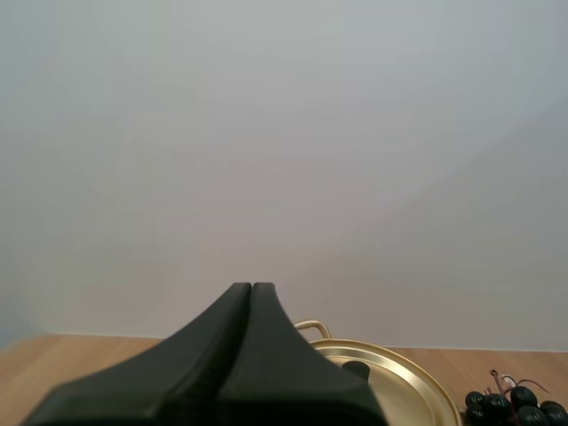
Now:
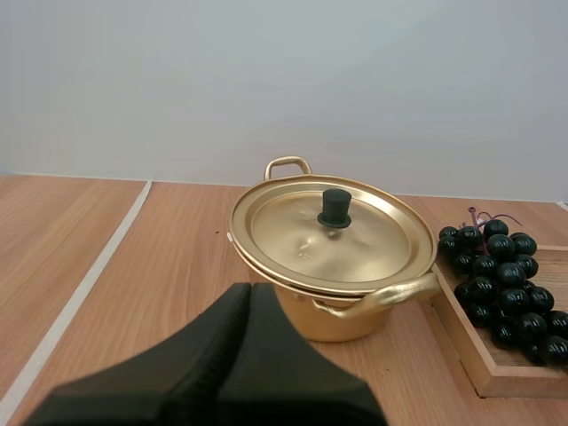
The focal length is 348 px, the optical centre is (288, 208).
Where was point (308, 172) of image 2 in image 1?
[327, 336]
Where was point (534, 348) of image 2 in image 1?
out of view
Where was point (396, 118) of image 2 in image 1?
[407, 275]
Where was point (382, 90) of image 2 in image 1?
[391, 251]
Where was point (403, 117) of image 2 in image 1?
[413, 274]
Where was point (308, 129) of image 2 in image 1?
[326, 287]
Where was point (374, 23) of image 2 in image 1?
[377, 198]
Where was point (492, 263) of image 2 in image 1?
out of view
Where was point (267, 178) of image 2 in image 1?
hidden
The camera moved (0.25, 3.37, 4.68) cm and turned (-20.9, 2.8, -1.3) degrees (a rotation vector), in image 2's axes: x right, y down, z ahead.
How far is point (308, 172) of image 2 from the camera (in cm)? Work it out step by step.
In image 1: (327, 336)
Lens distortion: small
Without the rotation = (327, 336) rotated by (20.9, -2.8, 1.3) degrees = (306, 204)
Shift in y = 204 - 172 = 32 px
Pixels from centre = 204 - 208 = -4 px
Depth = (focal length * move down - pixels from centre * move ahead) / shift = (348 * 3.37 - (-4) * 4.68) / 32 = (1172.76 - (-18.72)) / 32 = 1191.48 / 32 = 37.2 cm
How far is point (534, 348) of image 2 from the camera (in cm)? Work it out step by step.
In image 1: out of view, so can't triangulate
Depth by eye ≈ 25.2 cm
